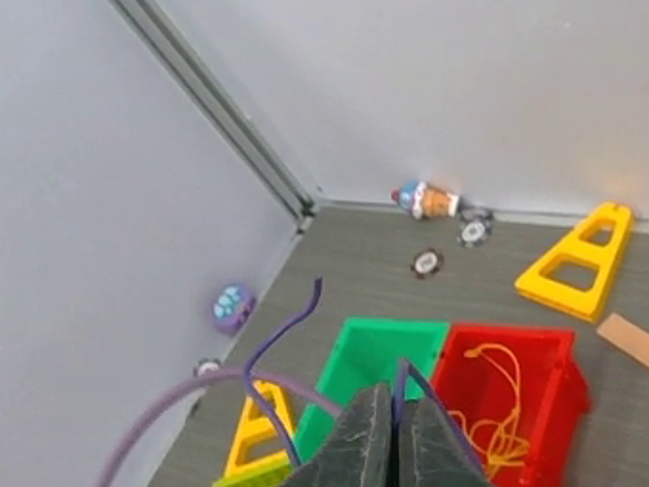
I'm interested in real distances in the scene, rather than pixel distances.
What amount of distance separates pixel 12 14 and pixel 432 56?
1.375ft

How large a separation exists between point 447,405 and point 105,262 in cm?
44.5

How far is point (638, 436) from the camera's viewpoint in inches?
25.93

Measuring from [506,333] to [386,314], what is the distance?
0.741 feet

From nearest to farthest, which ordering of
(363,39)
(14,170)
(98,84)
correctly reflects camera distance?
(363,39)
(14,170)
(98,84)

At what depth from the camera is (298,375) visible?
927mm

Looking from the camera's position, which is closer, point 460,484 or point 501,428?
point 460,484

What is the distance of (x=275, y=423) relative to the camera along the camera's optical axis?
0.835 metres

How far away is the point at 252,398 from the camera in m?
0.919

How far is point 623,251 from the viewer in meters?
0.789

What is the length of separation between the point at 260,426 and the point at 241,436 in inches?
0.92

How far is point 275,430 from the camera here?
0.872 m

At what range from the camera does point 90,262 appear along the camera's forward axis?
951 millimetres

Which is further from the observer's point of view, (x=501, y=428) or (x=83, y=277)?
(x=83, y=277)

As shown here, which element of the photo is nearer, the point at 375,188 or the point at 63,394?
the point at 63,394

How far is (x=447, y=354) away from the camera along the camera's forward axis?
0.724 m

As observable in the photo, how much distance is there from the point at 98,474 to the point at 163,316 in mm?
200

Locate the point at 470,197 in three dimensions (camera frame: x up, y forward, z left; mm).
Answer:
(52, 945, -169)

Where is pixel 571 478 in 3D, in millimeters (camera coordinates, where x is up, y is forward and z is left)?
(-198, 666, -209)

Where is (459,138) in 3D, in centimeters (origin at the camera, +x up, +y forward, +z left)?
(10.9, 87.1, -14.3)

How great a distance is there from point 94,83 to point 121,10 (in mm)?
86

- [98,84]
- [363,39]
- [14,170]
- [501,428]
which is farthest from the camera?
[98,84]

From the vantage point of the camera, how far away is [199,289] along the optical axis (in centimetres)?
105.9
